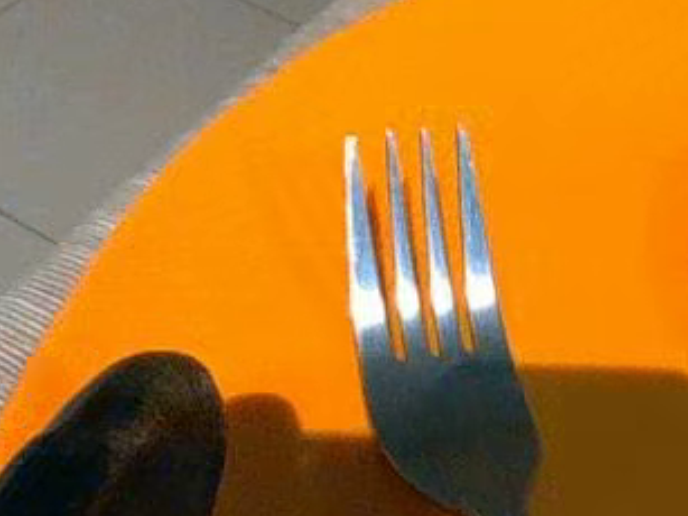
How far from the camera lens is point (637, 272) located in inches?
5.90

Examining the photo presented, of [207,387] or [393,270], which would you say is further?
[393,270]

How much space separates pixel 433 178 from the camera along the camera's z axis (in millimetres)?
154

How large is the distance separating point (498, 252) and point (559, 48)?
0.056 metres

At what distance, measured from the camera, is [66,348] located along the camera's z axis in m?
0.132

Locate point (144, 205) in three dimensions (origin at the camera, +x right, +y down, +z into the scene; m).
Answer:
(-0.031, -0.008, 0.148)

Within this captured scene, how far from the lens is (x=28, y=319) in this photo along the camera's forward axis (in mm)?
151

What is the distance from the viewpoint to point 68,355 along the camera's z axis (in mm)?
132

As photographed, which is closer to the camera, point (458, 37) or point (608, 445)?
point (608, 445)

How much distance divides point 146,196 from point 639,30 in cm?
10.9

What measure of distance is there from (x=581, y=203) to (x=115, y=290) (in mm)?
80

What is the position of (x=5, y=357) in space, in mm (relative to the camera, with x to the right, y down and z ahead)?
(-53, 16, 146)

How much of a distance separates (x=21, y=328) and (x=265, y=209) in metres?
0.044

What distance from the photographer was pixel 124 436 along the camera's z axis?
81 millimetres

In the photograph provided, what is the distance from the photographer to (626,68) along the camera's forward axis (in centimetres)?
18.2

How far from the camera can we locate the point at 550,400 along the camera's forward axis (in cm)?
13.3

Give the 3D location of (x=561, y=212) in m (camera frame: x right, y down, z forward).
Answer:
(0.038, -0.008, 0.157)

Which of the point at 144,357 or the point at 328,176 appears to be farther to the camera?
the point at 328,176

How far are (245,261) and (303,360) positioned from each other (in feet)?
0.064

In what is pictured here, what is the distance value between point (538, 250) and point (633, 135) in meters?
0.036

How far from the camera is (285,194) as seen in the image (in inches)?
6.00
